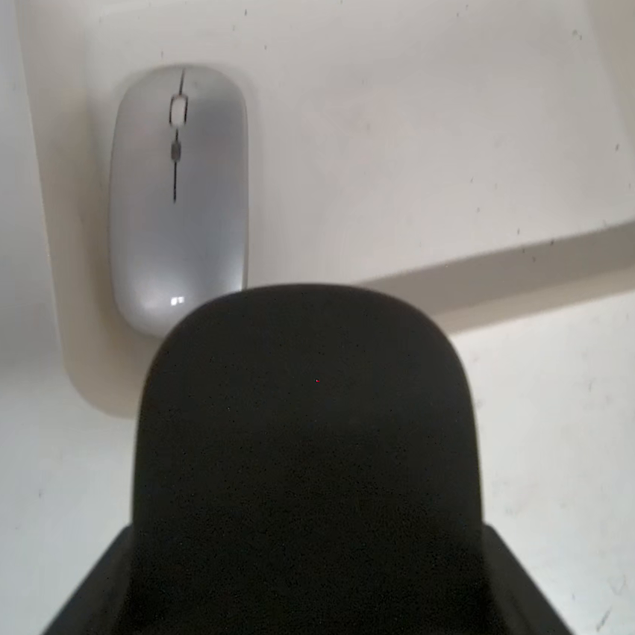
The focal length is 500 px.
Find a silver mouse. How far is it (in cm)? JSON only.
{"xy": [178, 144], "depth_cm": 20.9}
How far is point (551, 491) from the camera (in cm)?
21.9
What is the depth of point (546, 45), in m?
0.253
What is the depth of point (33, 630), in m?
0.198
